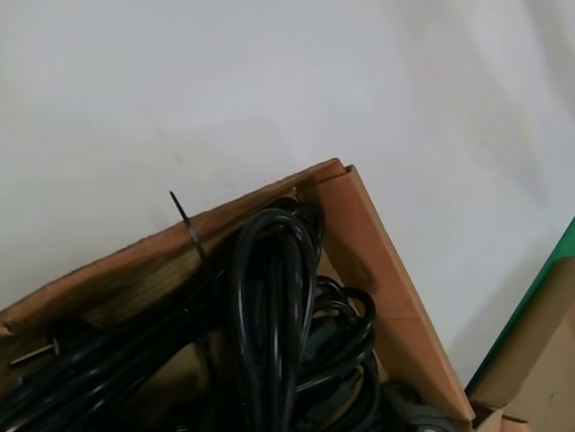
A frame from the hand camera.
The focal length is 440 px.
**Question:** How far are the point at 543,281 and the point at 485,222 from each other?
A: 2 inches B: 5 inches
**Answer:** B

**Question:** The point at 283,225 is how far from the point at 121,271?
A: 2 inches B: 3 inches
**Answer:** B

**Question:** Quick one: depth of the point at 181,313?
A: 8 inches B: 6 inches
**Answer:** A

**Question:** From the camera, how far is the point at 121,271?
A: 3 inches B: 11 inches C: 4 inches D: 7 inches
**Answer:** D

**Question:** The point at 543,281 closer than the point at 14,33?
A: Yes B: No
**Answer:** B

**Question:** what depth is the point at 283,225 at
A: 8 inches B: 5 inches
**Answer:** A

**Question:** For the point at 485,222 and the point at 67,209, whose distance to the camera is larger?
A: the point at 485,222 B: the point at 67,209
**Answer:** A

